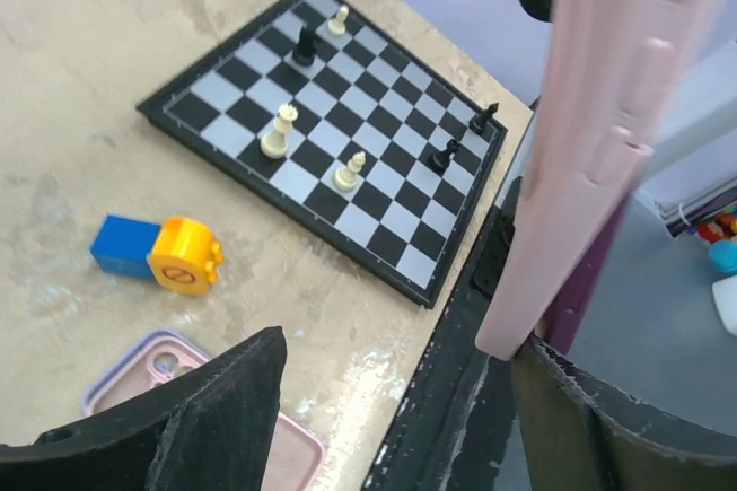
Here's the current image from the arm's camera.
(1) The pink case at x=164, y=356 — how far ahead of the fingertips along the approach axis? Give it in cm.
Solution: 9.9 cm
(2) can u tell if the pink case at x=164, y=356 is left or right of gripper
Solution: Left
